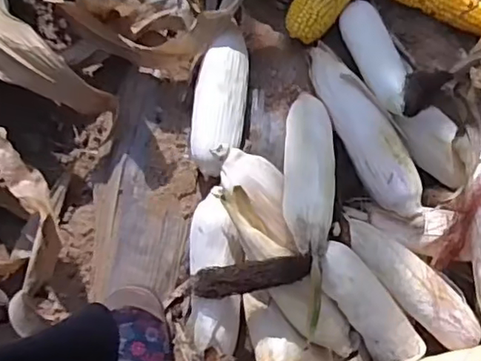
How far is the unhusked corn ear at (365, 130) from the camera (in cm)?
65.7
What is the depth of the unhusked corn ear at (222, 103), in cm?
67.7
